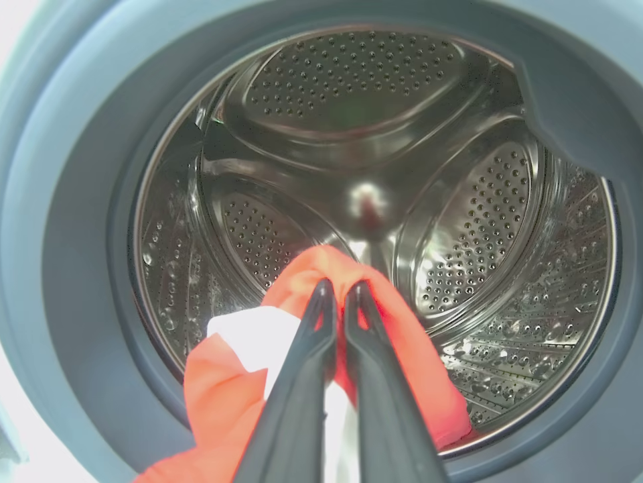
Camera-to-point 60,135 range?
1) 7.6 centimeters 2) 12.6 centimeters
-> 2
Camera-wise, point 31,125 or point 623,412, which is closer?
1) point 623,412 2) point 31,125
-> 2
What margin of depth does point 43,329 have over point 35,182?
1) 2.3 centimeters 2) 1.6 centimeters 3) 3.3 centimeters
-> 3
